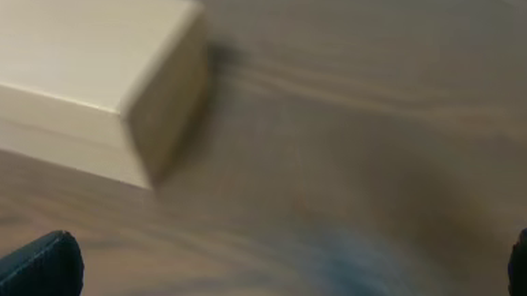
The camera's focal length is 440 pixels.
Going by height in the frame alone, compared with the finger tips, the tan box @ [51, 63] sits higher.
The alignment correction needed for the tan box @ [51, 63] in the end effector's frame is 17.4 centimetres left and 3.4 centimetres down.
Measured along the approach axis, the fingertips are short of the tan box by 22.7 centimetres.
